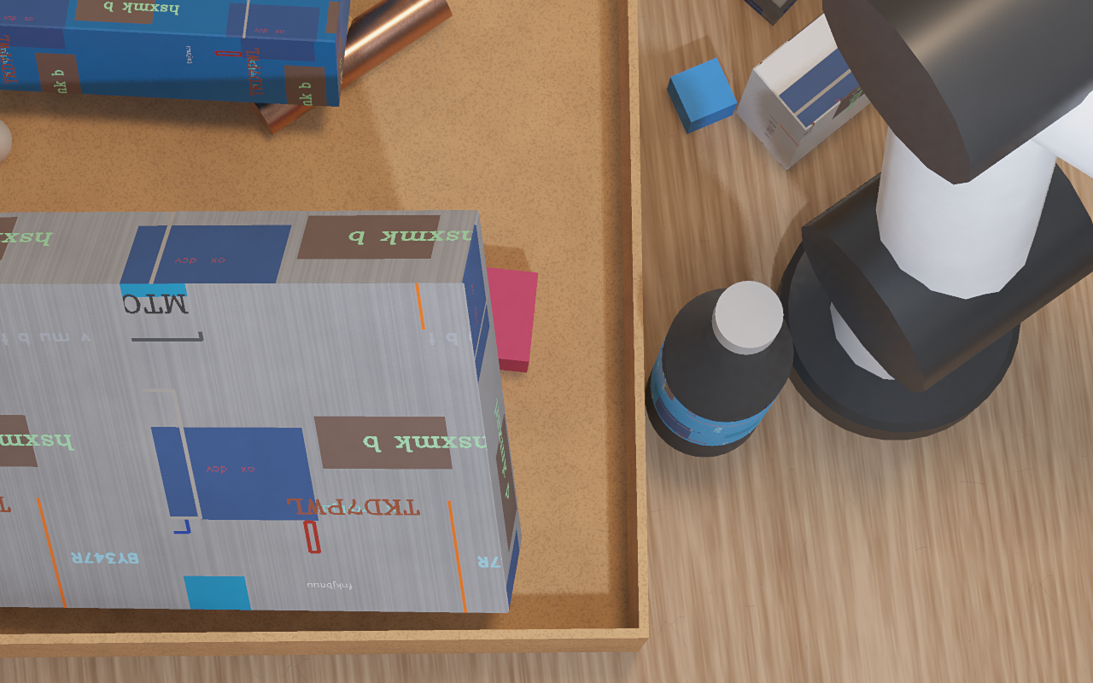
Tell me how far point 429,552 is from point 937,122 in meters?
0.43

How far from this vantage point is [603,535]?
1721 millimetres

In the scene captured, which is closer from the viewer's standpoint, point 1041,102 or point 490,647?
point 1041,102

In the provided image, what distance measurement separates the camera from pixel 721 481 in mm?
1731

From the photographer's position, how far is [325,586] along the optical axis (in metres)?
1.63

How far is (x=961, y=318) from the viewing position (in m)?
1.52

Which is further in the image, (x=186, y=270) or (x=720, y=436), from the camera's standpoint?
(x=720, y=436)

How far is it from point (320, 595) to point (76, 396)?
6.18 inches

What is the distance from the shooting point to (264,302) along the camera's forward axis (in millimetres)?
1518

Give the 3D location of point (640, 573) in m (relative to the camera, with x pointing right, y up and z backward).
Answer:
(0.045, -0.111, -1.646)

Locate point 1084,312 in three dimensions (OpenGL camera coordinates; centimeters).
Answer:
(27.4, 1.5, -175.4)

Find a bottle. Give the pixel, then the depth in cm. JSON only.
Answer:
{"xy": [719, 369], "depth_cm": 156.3}

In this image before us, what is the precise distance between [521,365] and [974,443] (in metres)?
0.23

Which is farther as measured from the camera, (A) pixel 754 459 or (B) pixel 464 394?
(A) pixel 754 459

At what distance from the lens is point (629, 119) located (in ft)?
5.54

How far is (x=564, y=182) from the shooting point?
1.75m

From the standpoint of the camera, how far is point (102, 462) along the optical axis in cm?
159.1

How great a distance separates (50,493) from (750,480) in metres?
0.36
